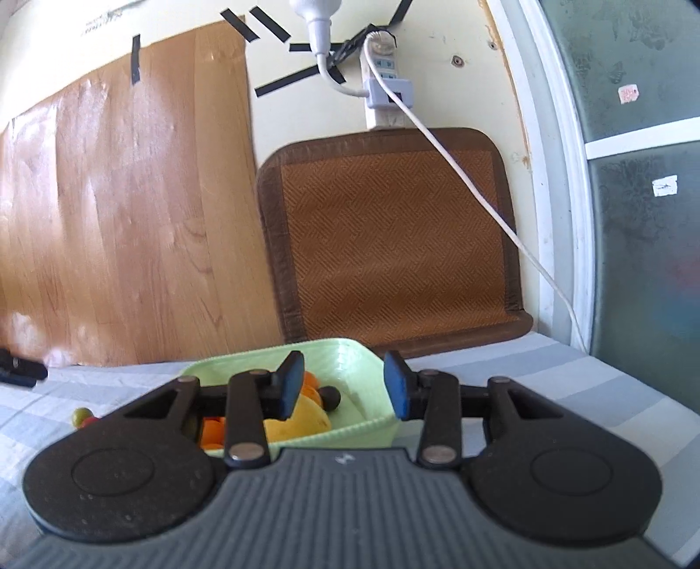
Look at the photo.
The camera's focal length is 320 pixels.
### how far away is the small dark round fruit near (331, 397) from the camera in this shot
About 27.6 cm.

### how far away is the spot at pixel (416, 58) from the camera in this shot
About 43.1 cm.

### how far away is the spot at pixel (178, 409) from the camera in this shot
About 6.8 cm.

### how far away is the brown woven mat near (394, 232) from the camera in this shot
About 45.4 cm.

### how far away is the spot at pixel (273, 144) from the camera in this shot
About 44.6 cm.

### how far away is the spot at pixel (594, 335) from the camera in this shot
About 37.1 cm.

